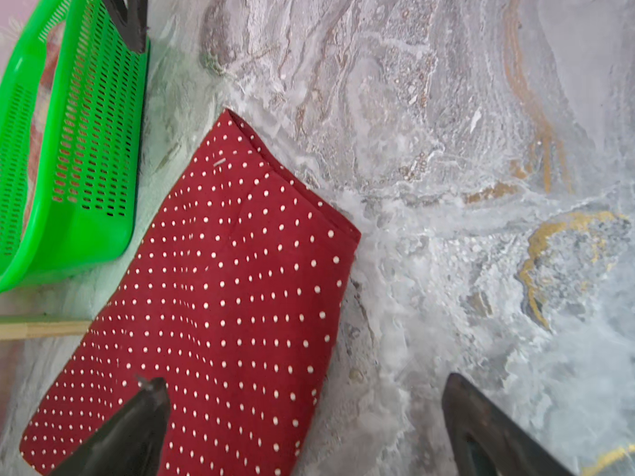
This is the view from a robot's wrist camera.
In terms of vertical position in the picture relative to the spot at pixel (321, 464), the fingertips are further up.
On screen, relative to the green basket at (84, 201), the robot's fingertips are lower.
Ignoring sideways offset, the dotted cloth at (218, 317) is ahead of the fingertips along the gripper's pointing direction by 9.7 cm.
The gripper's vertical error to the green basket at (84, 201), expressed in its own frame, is 3.0 cm down.
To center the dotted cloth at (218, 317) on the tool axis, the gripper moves 6.2 cm to the left and 6.5 cm down.
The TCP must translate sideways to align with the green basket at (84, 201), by 21.4 cm to the left.
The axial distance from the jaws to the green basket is 20.3 cm.
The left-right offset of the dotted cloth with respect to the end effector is 6.2 cm to the left.
